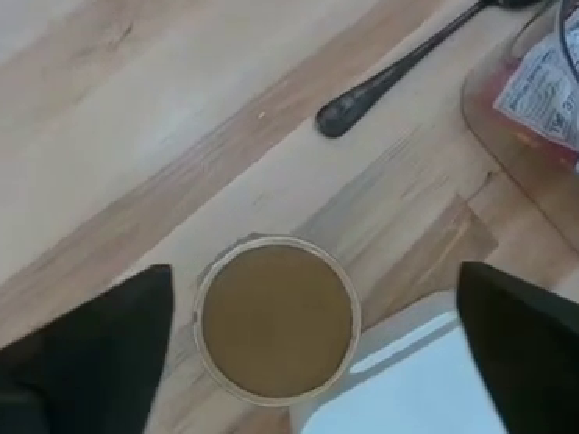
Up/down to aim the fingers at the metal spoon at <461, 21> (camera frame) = up
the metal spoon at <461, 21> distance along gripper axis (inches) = 9.2
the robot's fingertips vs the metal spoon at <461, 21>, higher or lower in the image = lower
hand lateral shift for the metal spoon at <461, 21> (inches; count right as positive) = +4.0
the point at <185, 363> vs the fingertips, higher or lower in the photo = lower
